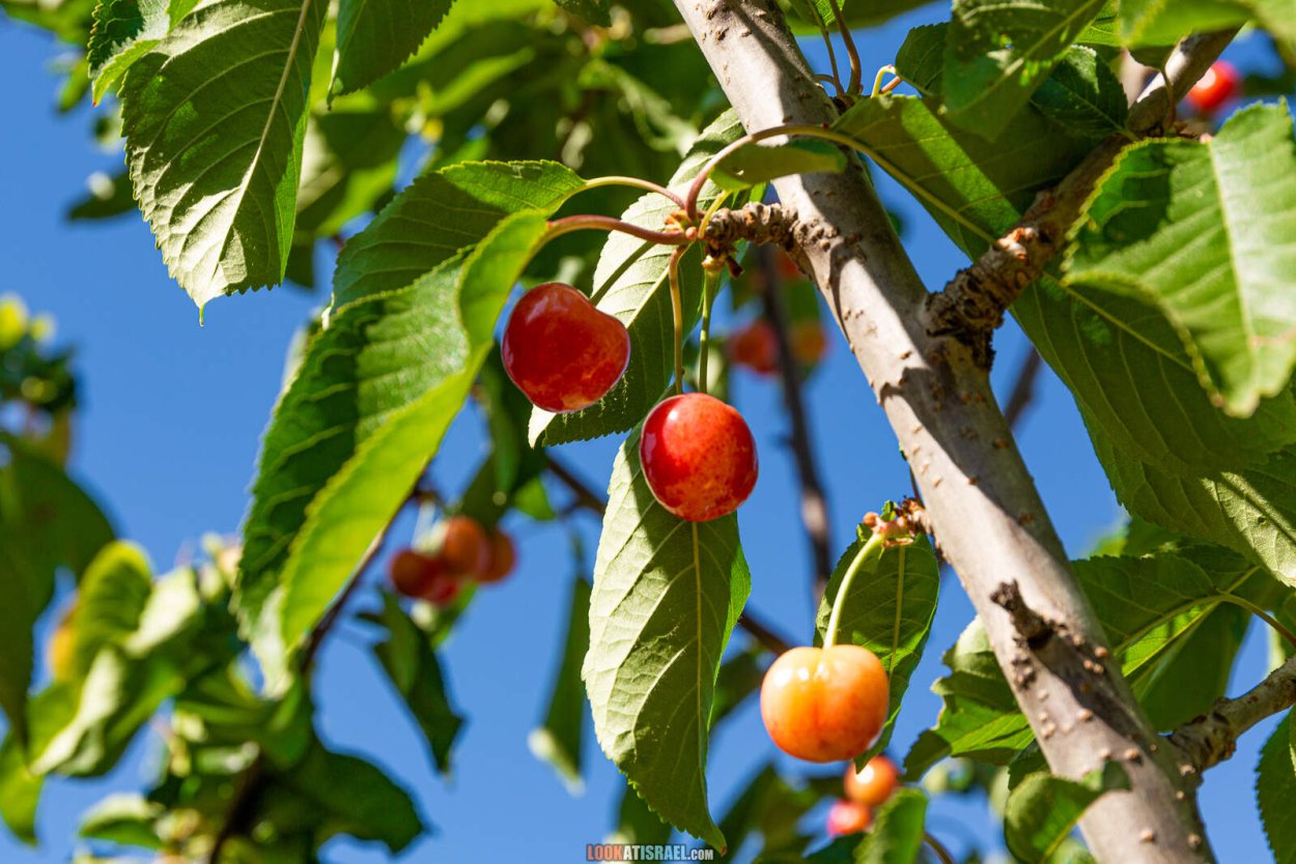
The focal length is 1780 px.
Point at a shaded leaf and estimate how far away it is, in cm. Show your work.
Location: (659, 640)
Edges: (637, 434), (672, 823)
Apparent size = sqrt((672 - 637)^2 + (823 - 434)^2) = 391 px
True size: about 7.4 cm
Distance from the camera = focal length * true size / apparent size = 1780 * 7.4 / 391 = 33.7 cm
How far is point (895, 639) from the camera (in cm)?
33.1
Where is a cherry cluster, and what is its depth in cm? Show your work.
Location: (594, 366)
Edges: (513, 309), (747, 497)
Apparent size = sqrt((747 - 513)^2 + (497 - 309)^2) = 300 px
True size: about 5.2 cm
Distance from the camera = focal length * true size / apparent size = 1780 * 5.2 / 300 = 30.9 cm
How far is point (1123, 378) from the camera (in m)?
0.29
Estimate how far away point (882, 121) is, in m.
0.28
